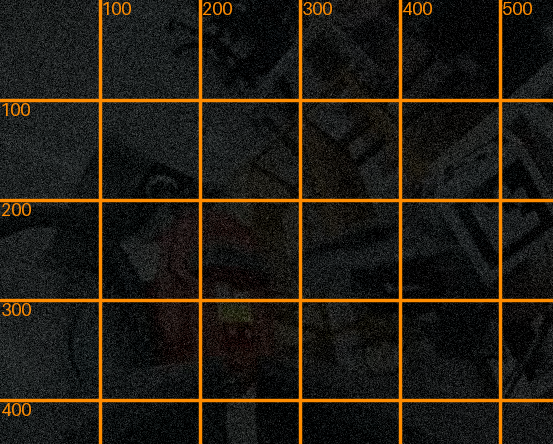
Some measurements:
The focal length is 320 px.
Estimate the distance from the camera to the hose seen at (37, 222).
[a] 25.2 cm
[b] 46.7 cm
[b] 46.7 cm
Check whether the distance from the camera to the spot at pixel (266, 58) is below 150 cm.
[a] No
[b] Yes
[a] No
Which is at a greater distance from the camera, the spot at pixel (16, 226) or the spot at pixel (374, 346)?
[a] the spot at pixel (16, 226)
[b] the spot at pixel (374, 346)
[b] the spot at pixel (374, 346)
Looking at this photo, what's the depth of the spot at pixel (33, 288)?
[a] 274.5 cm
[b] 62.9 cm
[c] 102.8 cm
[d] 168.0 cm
[b] 62.9 cm
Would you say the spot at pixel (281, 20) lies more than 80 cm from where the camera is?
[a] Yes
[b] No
[a] Yes
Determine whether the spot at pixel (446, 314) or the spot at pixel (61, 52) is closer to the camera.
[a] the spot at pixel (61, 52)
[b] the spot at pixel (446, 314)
[b] the spot at pixel (446, 314)
